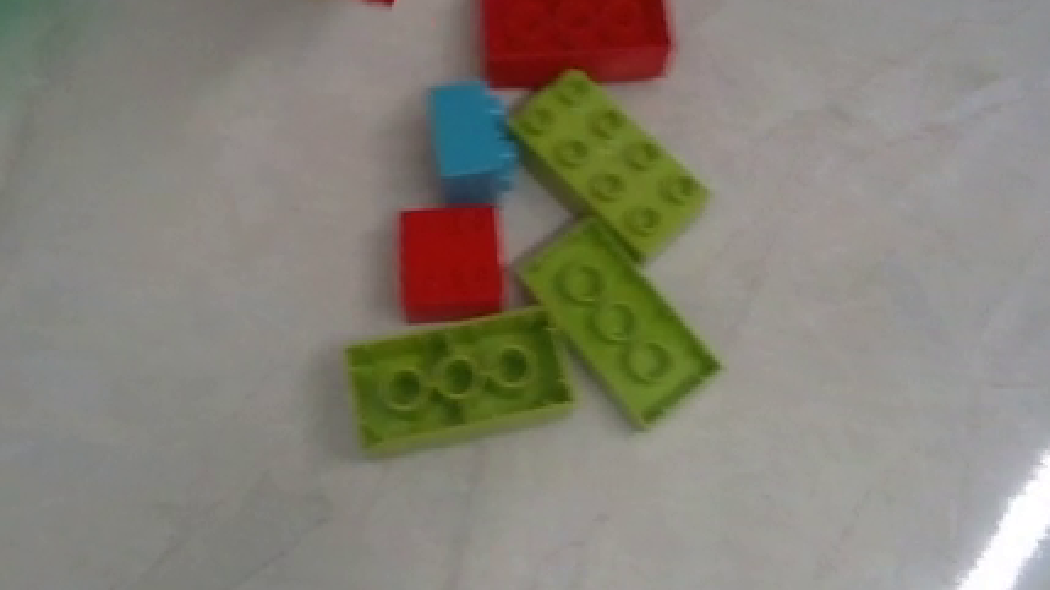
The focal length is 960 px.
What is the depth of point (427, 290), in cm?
29.1
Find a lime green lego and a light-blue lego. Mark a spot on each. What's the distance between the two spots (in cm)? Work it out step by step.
Lime green lego: pixel (586, 145), depth ≈ 30.7 cm
Light-blue lego: pixel (476, 155), depth ≈ 29.3 cm
Difference across the image ≈ 3.5 cm
Depth difference = 30.7 − 29.3 = 1.4 cm
Straight-line distance = √(difference across the image² + depth difference²) = √(3.5² + 1.4²) = 3.8 cm
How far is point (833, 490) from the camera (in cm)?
29.5
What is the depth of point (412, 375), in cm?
28.4
